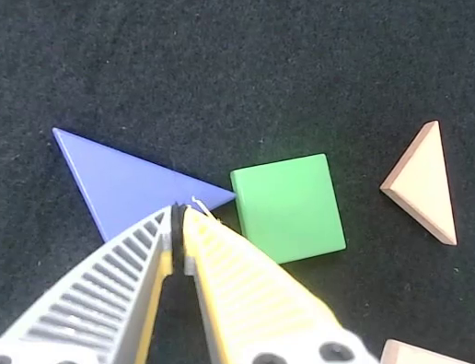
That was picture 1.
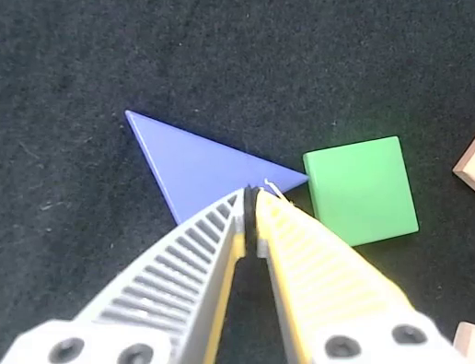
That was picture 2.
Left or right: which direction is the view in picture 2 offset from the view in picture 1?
left
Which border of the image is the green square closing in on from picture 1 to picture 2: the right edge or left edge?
right edge
